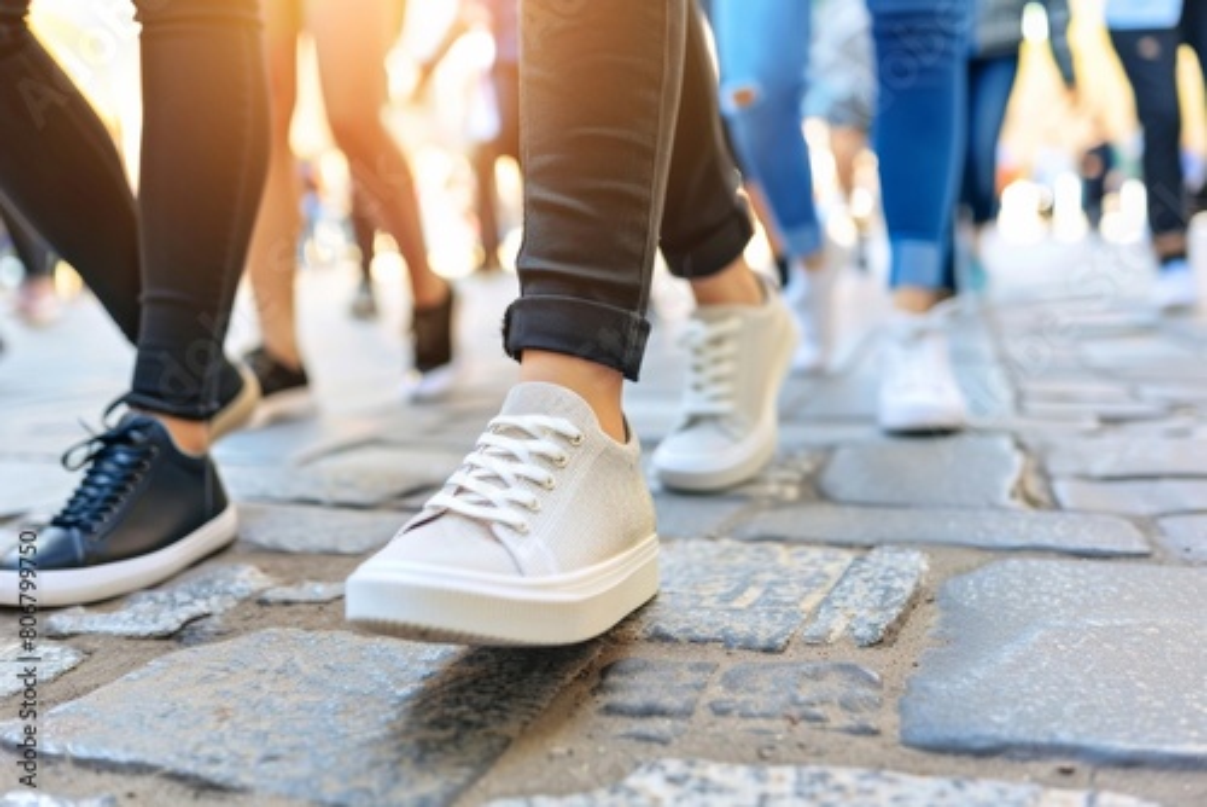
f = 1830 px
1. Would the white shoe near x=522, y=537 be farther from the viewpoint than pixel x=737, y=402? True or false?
false
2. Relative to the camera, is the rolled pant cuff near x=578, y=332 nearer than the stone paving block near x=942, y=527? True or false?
true
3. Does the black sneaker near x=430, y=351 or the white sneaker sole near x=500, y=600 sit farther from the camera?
The black sneaker is further away.
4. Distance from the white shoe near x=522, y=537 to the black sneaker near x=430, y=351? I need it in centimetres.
Approximately 160.8 centimetres.
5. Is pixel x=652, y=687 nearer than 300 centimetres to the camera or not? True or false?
true
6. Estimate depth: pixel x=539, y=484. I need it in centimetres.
It's about 127.1 centimetres away.
